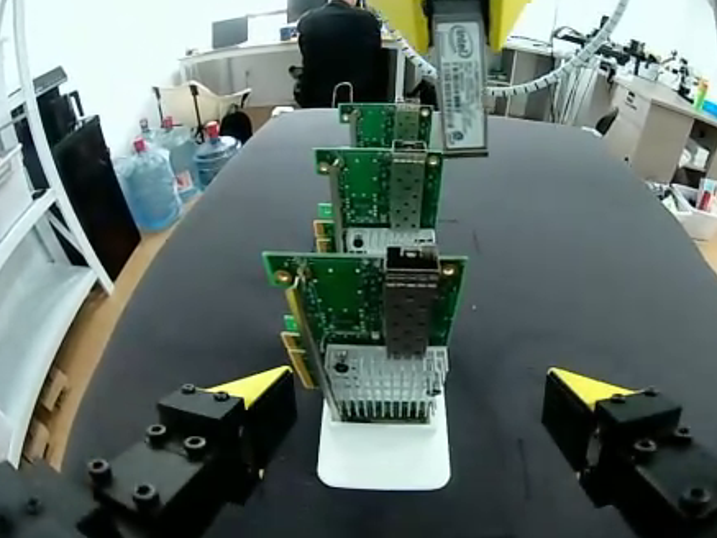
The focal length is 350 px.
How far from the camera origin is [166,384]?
0.233m

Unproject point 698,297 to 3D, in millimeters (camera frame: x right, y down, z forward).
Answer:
(375, 42, 246)

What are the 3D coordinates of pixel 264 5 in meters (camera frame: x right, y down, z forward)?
(-0.953, -2.276, 2.335)

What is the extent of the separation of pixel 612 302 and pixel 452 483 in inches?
8.90

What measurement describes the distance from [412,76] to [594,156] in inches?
82.39

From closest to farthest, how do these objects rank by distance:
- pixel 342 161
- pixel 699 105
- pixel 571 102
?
pixel 342 161 < pixel 699 105 < pixel 571 102

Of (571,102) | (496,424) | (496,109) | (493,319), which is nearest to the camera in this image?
(496,424)

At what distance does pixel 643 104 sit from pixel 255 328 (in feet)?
6.739

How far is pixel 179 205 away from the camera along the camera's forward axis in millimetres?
1726

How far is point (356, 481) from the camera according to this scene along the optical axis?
181mm

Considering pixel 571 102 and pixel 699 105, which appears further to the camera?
pixel 571 102

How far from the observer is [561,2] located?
1.817 metres

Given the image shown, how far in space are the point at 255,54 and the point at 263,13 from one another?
0.411 meters

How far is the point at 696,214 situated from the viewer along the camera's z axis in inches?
48.90

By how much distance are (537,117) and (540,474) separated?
2957 mm

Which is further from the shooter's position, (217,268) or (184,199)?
(184,199)

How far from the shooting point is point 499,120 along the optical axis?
598mm

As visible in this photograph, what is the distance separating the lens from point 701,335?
21.3 cm

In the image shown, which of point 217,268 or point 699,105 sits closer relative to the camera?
point 217,268

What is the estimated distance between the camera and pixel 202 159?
4.839 feet

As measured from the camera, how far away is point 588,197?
39.1 cm

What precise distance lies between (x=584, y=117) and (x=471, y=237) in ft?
7.350

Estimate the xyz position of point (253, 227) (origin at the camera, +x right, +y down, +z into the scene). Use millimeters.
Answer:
(-118, -45, 371)
